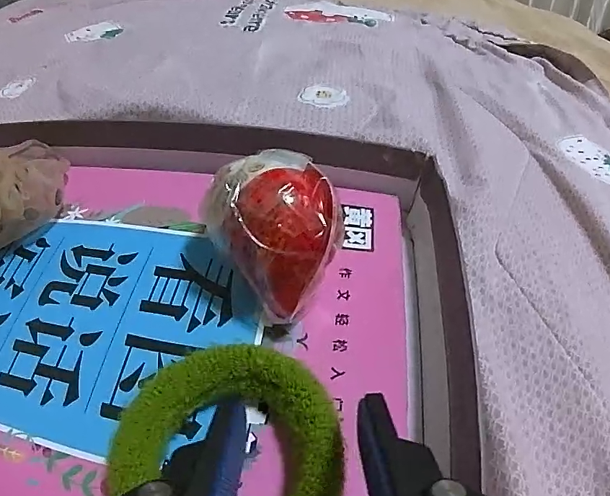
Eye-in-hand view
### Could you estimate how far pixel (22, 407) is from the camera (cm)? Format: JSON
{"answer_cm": 13.6}

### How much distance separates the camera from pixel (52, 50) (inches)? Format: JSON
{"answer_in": 15.1}

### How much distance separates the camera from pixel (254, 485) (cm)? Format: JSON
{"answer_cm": 12.8}

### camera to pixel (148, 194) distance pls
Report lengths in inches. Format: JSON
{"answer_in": 9.0}

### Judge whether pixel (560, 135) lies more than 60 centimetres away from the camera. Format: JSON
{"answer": false}

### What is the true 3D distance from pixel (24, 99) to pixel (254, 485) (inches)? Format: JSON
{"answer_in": 13.7}

